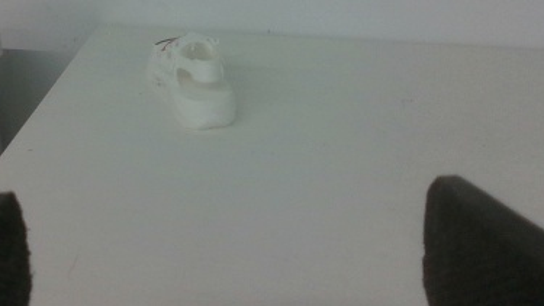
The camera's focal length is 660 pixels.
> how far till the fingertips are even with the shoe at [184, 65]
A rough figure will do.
15 in.
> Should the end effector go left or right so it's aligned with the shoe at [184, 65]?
Left.
